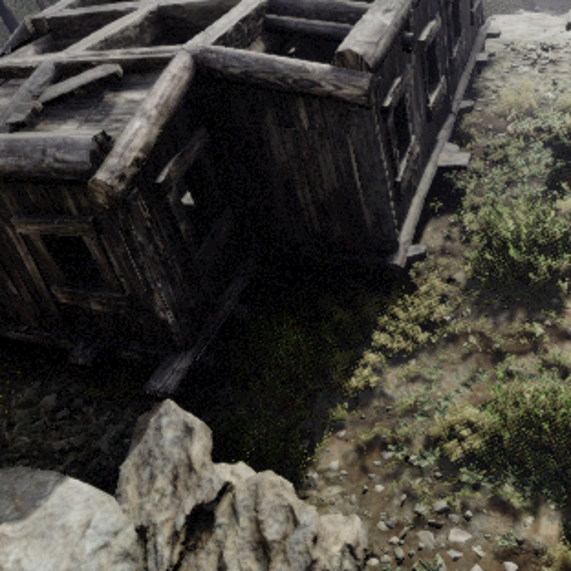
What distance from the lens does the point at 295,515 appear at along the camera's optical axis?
4919mm

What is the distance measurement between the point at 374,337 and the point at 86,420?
4.20 meters

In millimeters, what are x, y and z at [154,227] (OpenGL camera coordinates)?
(-1575, 692, -7265)

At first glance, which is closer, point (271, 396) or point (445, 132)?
point (271, 396)

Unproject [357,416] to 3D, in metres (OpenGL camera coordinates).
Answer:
(0.94, -1.67, -7.34)

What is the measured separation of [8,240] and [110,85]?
99.2 inches

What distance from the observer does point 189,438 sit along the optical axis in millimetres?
6265

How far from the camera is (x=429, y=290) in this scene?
8.80 meters

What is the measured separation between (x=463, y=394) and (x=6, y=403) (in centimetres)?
666

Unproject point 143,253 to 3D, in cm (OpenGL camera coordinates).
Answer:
(-170, 38, -720)

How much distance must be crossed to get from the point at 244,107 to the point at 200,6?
2.90 meters

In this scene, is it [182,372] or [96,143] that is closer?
[96,143]

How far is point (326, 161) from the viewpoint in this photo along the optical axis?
8093 millimetres

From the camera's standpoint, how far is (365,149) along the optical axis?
7.74 m

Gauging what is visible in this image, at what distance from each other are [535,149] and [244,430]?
7.97 m

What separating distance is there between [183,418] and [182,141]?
11.8ft

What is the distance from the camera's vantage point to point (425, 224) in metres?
10.2

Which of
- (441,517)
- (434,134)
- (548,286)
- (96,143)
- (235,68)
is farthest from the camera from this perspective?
(434,134)

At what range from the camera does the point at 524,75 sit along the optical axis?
13.6 metres

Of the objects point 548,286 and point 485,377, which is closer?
point 485,377

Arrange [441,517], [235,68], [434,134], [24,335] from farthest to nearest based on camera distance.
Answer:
[434,134], [24,335], [235,68], [441,517]

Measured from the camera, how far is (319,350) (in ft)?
27.4

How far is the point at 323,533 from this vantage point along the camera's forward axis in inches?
216
